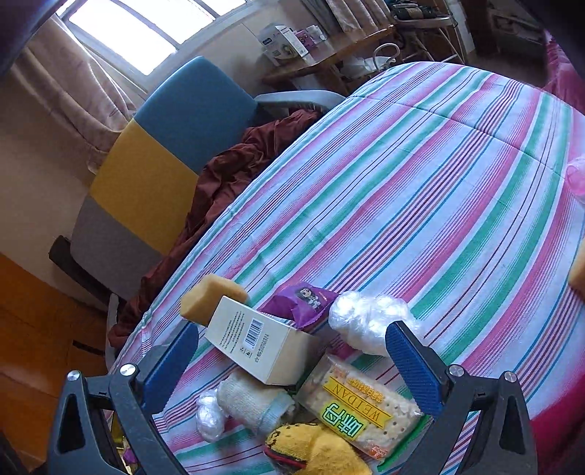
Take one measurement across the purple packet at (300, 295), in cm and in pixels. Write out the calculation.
True span ~ 3.6 cm
Edge pixels: (289, 319), (307, 283)
Apparent span = sqrt((307 - 289)**2 + (319 - 283)**2) = 40 px
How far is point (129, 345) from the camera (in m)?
0.45
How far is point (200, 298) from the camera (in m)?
0.24
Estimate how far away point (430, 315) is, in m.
0.15
